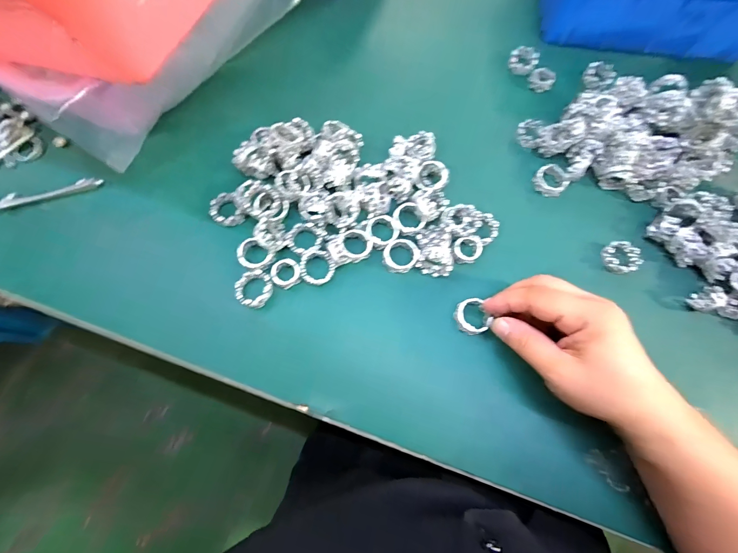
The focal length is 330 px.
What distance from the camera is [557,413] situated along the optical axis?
0.25 metres

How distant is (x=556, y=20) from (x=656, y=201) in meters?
0.23

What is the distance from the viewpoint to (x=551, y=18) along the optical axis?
0.37 m

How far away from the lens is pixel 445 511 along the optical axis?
0.681ft

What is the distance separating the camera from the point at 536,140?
0.32 metres

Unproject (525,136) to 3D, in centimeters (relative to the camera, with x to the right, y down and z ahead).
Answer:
(15.3, -13.6, 32.2)

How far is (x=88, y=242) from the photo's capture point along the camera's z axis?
0.30 m

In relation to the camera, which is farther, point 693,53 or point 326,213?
point 693,53

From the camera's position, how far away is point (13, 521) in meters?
0.79

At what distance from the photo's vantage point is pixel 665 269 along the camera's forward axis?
11.62 inches

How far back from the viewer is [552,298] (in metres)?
0.22

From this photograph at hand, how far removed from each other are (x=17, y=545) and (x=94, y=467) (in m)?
0.22

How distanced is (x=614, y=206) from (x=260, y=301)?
1.095 ft

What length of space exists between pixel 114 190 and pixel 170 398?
80.0 cm

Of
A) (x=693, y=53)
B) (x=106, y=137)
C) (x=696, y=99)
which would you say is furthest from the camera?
(x=693, y=53)

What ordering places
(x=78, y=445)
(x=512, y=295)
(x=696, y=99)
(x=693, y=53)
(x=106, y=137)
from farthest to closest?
(x=78, y=445)
(x=693, y=53)
(x=696, y=99)
(x=106, y=137)
(x=512, y=295)

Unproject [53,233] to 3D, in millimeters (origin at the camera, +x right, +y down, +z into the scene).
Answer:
(-277, -38, 291)

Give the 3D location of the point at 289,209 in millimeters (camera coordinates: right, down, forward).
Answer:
(-70, -58, 290)

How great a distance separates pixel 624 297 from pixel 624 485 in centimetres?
15.3

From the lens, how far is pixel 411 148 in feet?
1.01

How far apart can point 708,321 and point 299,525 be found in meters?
0.35

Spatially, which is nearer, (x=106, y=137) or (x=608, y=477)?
(x=608, y=477)
